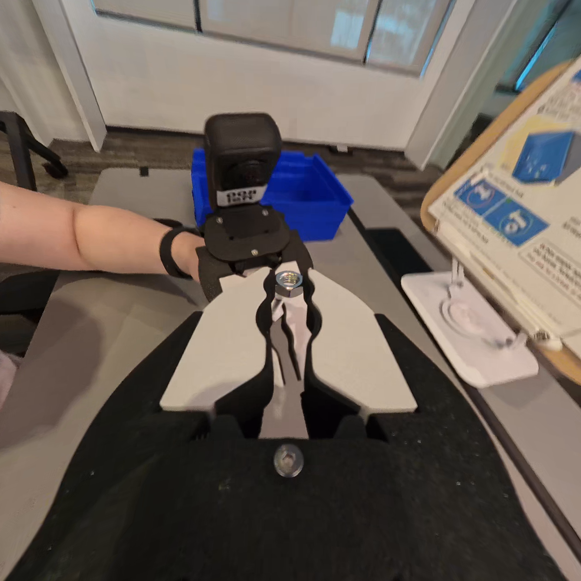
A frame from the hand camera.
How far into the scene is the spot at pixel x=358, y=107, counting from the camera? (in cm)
Depth: 268.0 cm.

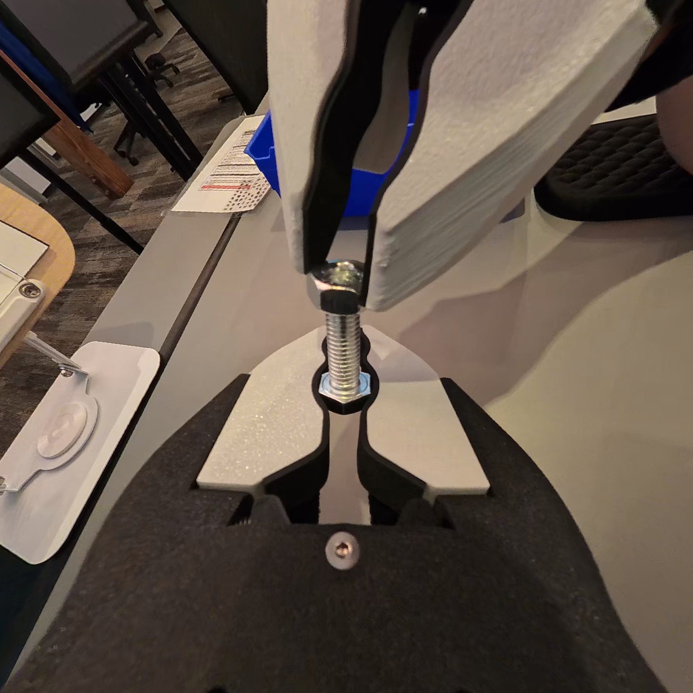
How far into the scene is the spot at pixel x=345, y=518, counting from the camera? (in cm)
Depth: 21.9 cm.

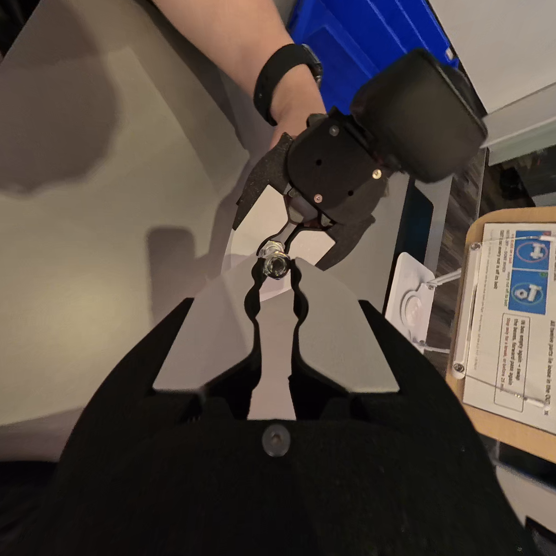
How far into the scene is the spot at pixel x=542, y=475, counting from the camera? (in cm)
Depth: 286.9 cm.

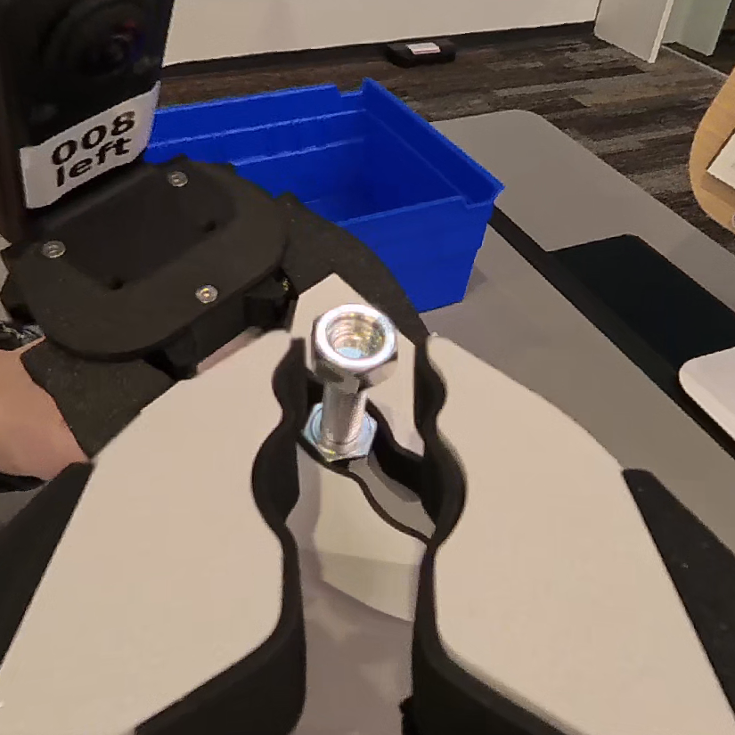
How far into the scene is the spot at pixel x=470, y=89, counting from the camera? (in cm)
Depth: 291.7 cm.

